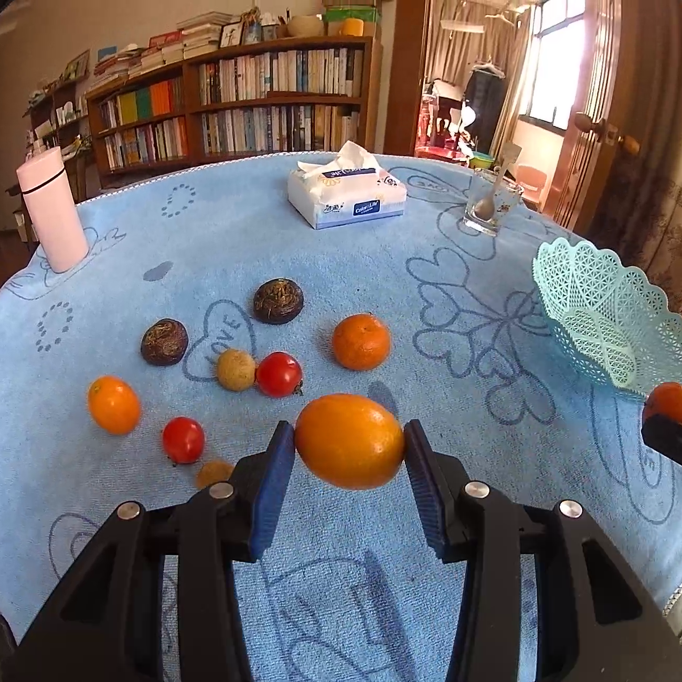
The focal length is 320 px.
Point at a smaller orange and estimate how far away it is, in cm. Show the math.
Position in the image: (362, 337)
Opposite edges: (332, 342), (390, 342)
Apparent size = 390 − 332 = 58 px
Actual size ≈ 3.9 cm
Distance from the camera = focal length × actual size ÷ apparent size = 320 × 3.9 ÷ 58 = 21.5 cm
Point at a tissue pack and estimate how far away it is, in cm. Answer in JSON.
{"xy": [330, 195], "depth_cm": 32.8}
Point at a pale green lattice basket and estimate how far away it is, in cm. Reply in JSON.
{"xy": [609, 320], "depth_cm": 28.0}
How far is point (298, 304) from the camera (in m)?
0.247
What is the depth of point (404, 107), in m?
1.094
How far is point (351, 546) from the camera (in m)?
0.148
